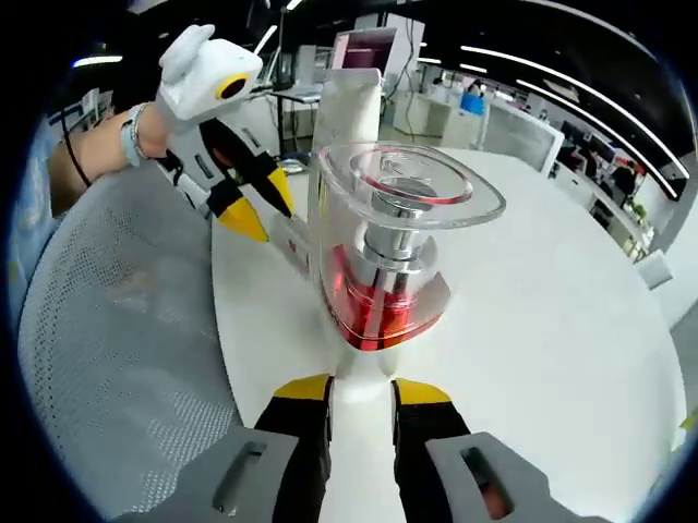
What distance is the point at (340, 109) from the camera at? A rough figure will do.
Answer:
Close to 3 in.
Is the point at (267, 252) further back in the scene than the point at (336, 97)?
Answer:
Yes
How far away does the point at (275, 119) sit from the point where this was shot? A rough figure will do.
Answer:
It's roughly 52 in from the lens.
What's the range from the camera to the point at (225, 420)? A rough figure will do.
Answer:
The depth is 5 in.
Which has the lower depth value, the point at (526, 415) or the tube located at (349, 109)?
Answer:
The tube located at (349, 109) is the nearer one.
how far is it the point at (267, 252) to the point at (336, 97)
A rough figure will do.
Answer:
8 in
